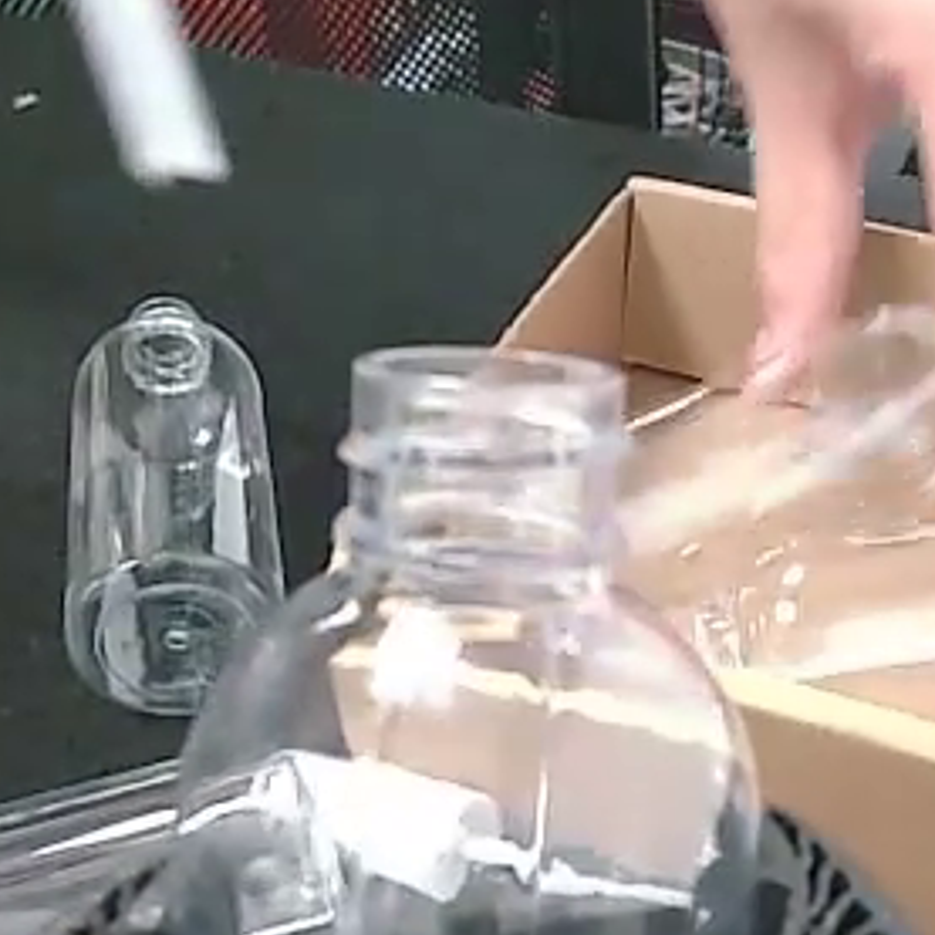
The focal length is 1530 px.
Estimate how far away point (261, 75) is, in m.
0.494
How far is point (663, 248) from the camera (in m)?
0.381
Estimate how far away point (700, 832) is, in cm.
12.8
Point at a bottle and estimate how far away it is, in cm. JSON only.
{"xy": [177, 562], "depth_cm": 31.3}
